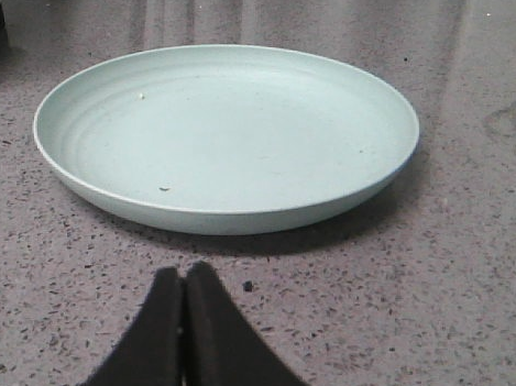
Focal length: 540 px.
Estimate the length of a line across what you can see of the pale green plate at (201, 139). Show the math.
Physical size ≈ 18.4 cm
Edges: (35, 139), (417, 139)
Apparent size = 417 − 35 = 382 px
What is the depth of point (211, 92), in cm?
36.4
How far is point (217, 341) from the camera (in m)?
0.08
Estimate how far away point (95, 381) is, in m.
0.07
